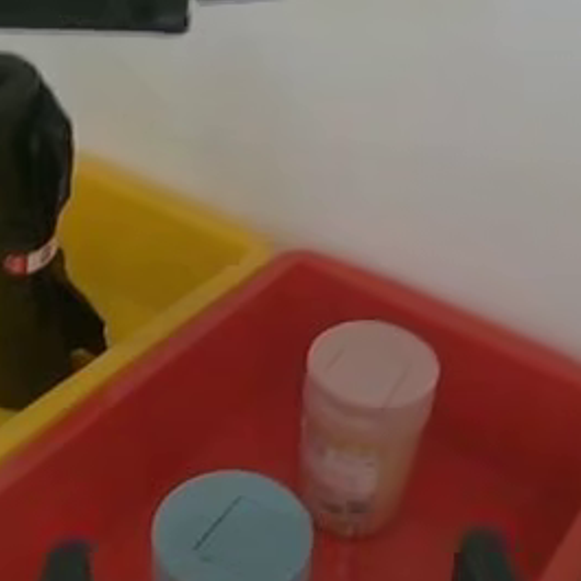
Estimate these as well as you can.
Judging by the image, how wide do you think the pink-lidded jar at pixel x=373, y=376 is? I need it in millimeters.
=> Around 44 millimeters across.
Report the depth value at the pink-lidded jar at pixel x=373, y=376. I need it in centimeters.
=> I'd say 32.3 centimeters.
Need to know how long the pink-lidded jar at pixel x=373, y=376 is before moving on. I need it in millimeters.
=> 89 millimeters end to end.
